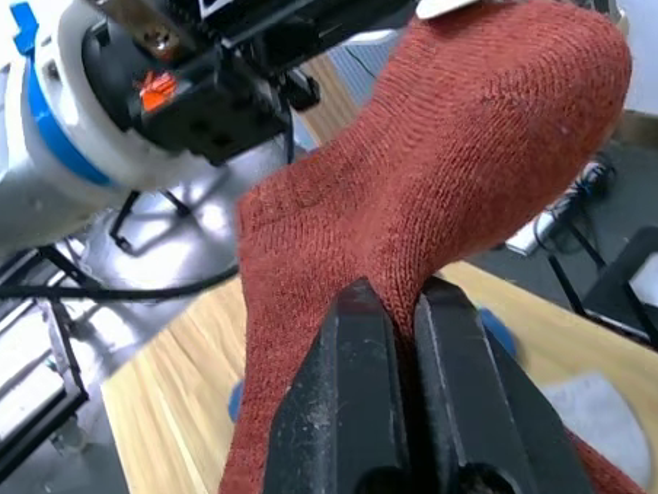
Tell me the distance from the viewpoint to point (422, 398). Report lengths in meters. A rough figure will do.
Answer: 0.07 meters.
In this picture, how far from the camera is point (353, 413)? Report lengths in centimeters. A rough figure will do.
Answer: 6 centimeters.
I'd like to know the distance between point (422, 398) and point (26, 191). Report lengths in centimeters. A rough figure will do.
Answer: 16 centimeters.
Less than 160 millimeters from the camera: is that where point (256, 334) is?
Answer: Yes.
